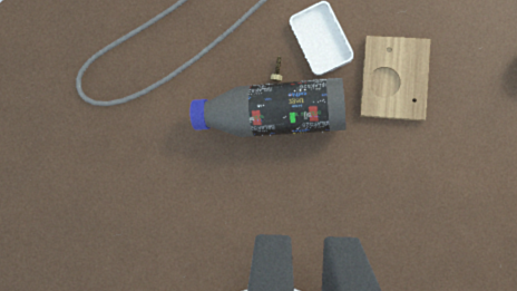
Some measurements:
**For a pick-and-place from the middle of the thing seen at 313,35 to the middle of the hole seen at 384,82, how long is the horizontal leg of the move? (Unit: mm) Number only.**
78

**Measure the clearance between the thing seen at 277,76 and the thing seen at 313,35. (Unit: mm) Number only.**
23

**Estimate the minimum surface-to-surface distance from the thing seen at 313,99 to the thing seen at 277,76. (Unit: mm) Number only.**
10

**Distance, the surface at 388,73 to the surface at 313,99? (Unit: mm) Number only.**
92

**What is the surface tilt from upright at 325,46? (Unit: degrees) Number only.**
90

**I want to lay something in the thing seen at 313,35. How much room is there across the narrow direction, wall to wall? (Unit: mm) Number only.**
41

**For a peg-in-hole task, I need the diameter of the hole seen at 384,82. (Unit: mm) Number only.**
31

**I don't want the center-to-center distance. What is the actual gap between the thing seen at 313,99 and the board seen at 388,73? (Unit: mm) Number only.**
16

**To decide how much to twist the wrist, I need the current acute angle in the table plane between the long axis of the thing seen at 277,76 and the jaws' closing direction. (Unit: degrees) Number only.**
84

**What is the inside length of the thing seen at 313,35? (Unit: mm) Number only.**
65

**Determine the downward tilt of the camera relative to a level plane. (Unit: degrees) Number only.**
80

